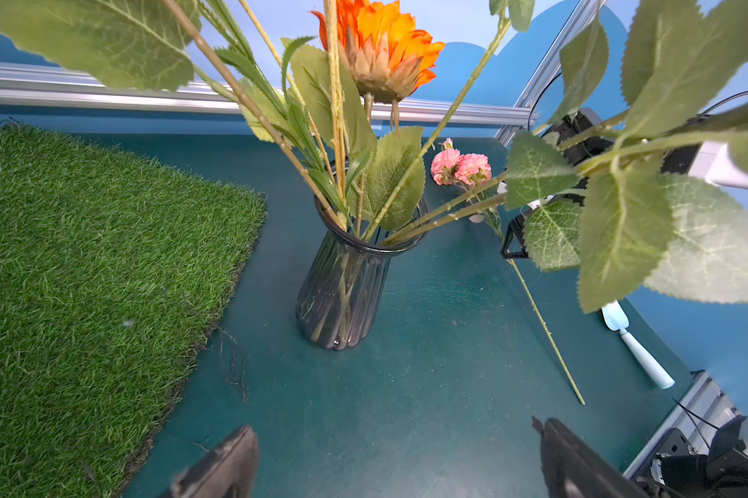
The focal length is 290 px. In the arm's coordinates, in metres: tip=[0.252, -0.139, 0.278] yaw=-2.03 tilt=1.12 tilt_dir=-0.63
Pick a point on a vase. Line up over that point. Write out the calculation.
Vase: pixel (341, 289)
Spot straight below the gripper: (313, 465)
Error right in the picture ≈ -0.007 m, ignoring height (the point only appears right of the landing spot because of the viewpoint)
Error up in the picture ≈ 0.128 m
Picture right, in the arm's axes = (cos(yaw), sin(yaw)) = (cos(-2.03), sin(-2.03)) = (-0.443, -0.896)
Picture up, in the arm's axes = (-sin(yaw), cos(yaw)) = (0.896, -0.443)
Move = error right × picture right + error up × picture up = -0.007 × (-0.443, -0.896) + 0.128 × (0.896, -0.443) = (0.118, -0.050) m
Target = tip + move = (0.252, -0.139) + (0.118, -0.050) = (0.370, -0.189) m
Distance to move = √(0.118² + (-0.050)²) = 0.128 m
Lined up already (within 0.02 m)? 0.128 ≥ 0.02, so no
